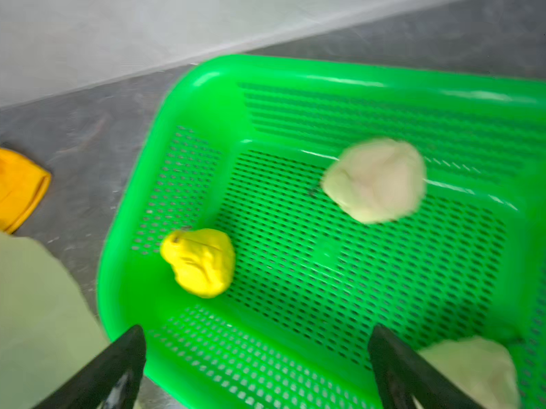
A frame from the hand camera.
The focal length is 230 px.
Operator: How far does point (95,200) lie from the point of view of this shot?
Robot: 35.1 centimeters
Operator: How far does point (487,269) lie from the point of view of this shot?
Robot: 21.1 centimeters
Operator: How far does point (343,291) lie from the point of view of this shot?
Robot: 23.8 centimeters
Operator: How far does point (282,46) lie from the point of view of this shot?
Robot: 31.8 centimeters
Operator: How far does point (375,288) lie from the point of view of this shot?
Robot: 23.1 centimeters
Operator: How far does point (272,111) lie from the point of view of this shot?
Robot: 23.8 centimeters
